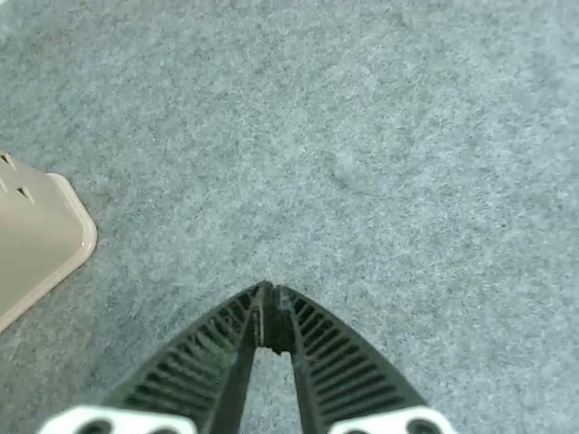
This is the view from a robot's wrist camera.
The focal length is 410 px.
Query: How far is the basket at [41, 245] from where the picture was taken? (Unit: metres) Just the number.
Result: 0.215
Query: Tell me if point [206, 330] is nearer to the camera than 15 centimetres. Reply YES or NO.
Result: YES.
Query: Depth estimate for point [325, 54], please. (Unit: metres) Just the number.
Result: 0.252
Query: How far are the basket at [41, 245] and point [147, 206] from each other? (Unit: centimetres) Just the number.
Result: 5.8
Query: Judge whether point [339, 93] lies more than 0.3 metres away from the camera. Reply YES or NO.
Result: NO.
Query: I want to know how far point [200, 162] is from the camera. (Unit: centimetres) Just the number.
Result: 24.5
